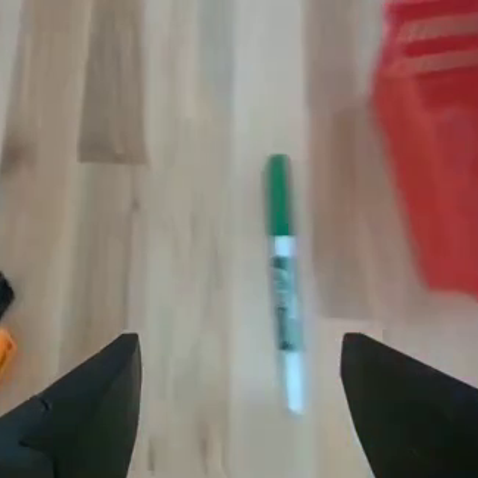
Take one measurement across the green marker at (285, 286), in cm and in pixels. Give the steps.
True span ≈ 13.9 cm
Endpoints: (276, 155), (294, 411)
Span in the image = √((294 - 276)² + (411 - 155)²) = 257 px
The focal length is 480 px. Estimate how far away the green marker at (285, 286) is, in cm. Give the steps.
Distance = focal length × true span / span in the image = 480 × 13.9 / 257 = 26.0 cm
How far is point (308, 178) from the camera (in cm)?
27.0
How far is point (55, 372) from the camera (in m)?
0.24
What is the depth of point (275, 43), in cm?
29.0
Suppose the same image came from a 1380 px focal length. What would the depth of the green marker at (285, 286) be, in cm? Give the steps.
Distance = focal length × true span / span in the image = 1380 × 13.9 / 257 = 74.6 cm
